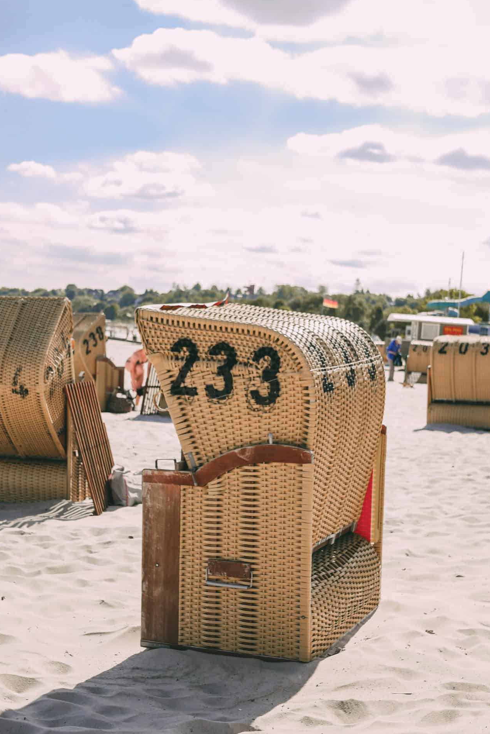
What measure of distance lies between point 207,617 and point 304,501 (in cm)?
82

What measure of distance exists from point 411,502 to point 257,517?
4.31 meters

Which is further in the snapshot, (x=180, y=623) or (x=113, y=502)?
(x=113, y=502)

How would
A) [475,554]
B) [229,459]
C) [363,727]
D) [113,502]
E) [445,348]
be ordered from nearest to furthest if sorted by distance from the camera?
1. [363,727]
2. [229,459]
3. [475,554]
4. [113,502]
5. [445,348]

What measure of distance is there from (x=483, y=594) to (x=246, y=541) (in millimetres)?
1999

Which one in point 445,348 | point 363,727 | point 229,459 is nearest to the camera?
point 363,727

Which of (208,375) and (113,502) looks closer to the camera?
(208,375)

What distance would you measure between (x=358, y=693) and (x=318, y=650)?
0.55 m

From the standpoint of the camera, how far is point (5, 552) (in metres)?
5.87

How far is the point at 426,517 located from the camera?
24.4 feet

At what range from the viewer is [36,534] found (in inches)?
254

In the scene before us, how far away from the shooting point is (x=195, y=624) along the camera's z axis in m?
4.26

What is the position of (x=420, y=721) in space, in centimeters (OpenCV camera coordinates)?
(73, 148, 345)

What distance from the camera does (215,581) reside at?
13.8 ft

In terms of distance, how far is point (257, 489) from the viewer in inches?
162

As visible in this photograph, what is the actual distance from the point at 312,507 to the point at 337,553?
783mm

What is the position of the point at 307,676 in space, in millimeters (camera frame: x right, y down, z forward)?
(303, 1498, 3994)

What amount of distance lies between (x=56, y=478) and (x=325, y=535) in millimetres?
3797

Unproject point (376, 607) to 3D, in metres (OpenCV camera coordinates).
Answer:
(0.82, 1.49, 5.11)

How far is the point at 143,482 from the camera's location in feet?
14.1

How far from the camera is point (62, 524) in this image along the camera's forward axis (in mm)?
6816

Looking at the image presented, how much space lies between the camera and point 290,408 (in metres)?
4.06
